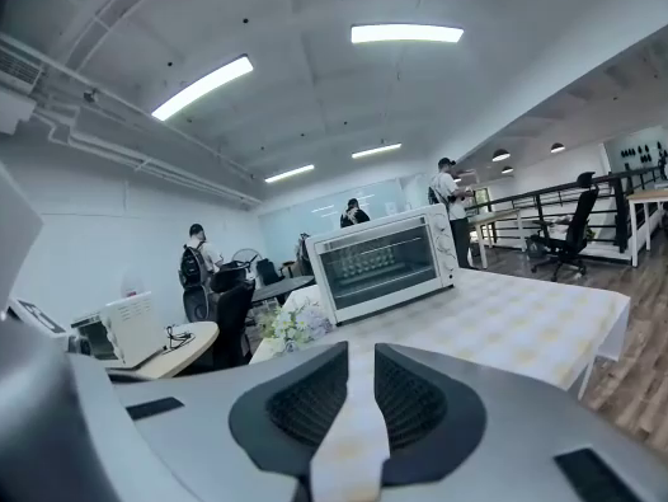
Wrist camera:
Estimate the oven at column 380, row 262's real width, not how big it looks in the image. Measure in mm. No need to be exact.
Answer:
264
camera to the oven at column 380, row 262 distance pls
Measure in mm. No need to be exact.
Answer:
586
